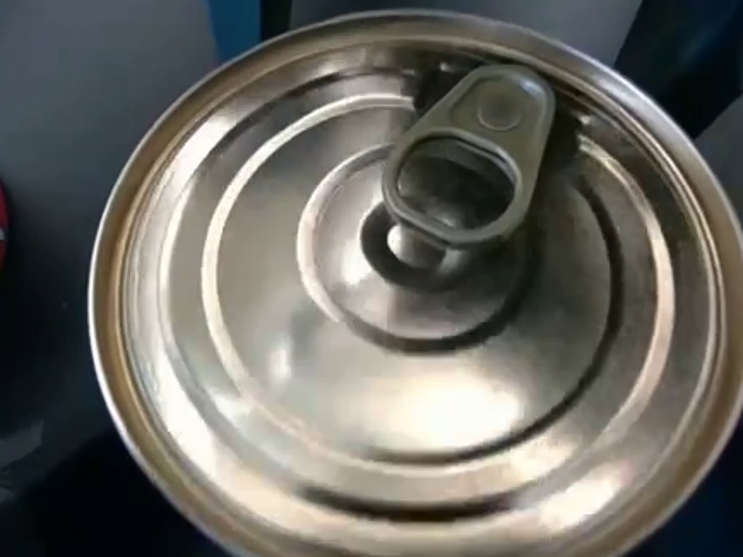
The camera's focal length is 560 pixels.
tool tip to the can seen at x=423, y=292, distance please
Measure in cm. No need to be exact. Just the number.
3

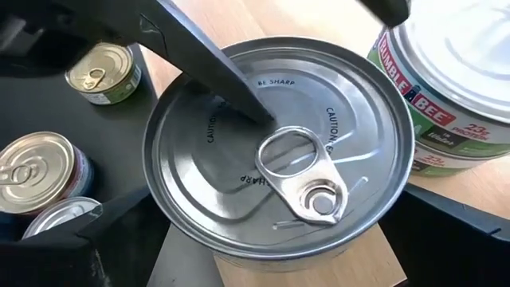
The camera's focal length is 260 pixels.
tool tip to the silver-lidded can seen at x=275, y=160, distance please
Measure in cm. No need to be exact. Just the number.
2

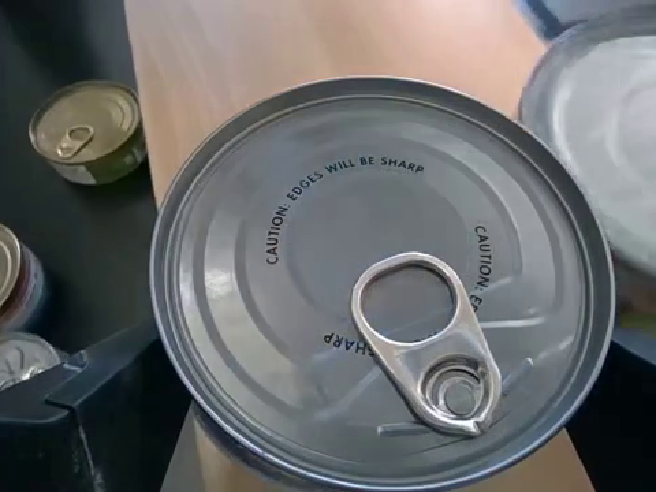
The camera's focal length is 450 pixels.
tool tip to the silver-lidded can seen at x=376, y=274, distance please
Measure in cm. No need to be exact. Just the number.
3

